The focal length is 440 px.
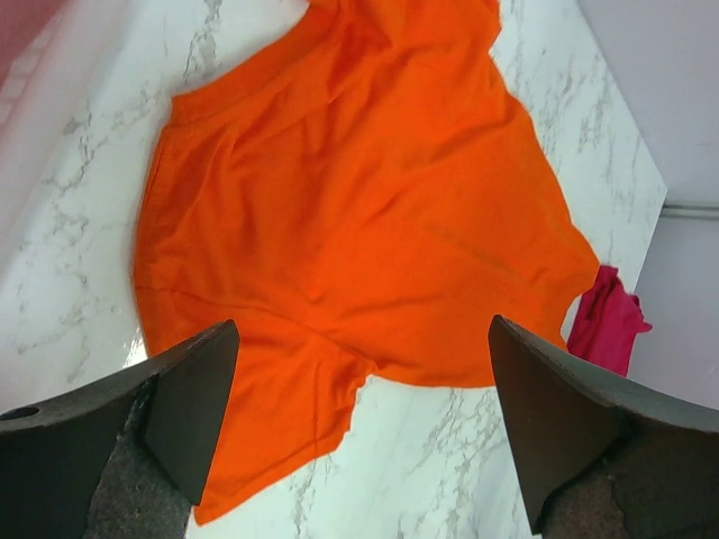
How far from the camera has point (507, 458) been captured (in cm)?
62.6

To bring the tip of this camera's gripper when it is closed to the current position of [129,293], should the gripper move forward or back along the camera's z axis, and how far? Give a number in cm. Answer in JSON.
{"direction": "forward", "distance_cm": 12.6}

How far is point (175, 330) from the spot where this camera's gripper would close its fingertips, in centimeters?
18.9

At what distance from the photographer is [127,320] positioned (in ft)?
0.909

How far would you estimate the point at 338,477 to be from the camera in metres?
0.420

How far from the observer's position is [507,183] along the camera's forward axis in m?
0.496

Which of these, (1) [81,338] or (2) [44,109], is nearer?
(2) [44,109]

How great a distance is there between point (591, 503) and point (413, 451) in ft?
1.426

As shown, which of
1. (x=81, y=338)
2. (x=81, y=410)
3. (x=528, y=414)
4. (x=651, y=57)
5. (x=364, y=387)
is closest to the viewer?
(x=81, y=410)

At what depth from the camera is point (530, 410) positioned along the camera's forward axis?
11.1 centimetres

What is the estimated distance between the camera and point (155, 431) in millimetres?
91

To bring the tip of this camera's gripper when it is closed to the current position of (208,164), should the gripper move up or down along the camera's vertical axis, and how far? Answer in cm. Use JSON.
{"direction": "up", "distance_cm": 8.6}

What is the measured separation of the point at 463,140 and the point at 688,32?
33.8 cm

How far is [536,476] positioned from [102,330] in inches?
10.28

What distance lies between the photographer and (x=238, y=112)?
28.5 centimetres

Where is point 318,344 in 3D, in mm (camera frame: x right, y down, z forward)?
(-40, 61, 371)

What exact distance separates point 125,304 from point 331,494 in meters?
0.268

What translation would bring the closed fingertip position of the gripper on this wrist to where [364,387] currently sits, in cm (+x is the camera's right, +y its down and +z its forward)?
(0.0, 9.3, 27.1)

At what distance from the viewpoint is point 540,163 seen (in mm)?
526

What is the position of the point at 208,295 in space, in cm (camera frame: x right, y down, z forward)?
(-10.8, 1.7, 30.0)

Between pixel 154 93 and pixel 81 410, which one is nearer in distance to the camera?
pixel 81 410

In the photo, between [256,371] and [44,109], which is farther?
[256,371]

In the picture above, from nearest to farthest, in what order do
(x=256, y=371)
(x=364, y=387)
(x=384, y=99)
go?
(x=256, y=371) < (x=384, y=99) < (x=364, y=387)

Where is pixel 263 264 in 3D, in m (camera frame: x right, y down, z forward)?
(-0.076, -0.005, 0.325)

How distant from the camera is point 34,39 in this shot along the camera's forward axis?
6.10 inches

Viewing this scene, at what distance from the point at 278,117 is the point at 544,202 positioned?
0.370m

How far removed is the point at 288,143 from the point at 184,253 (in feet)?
0.354
